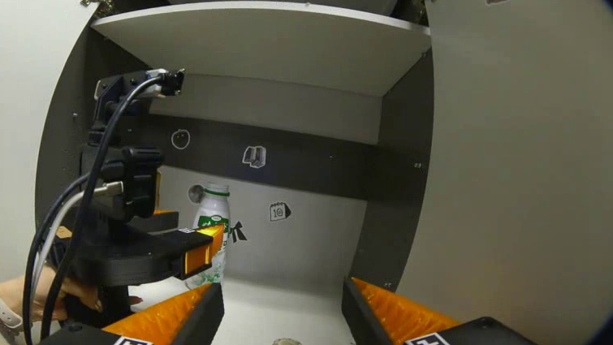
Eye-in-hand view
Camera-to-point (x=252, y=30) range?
11.3 in.
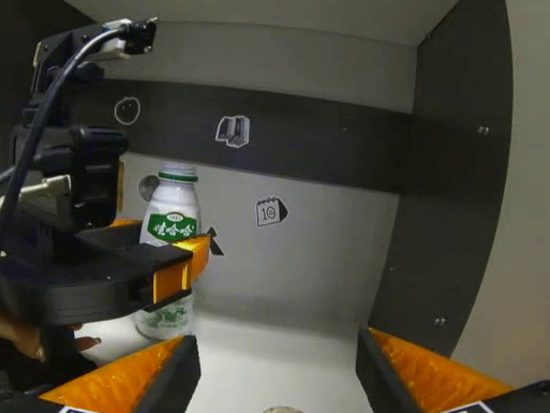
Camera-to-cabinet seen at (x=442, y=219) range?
10.1 in.
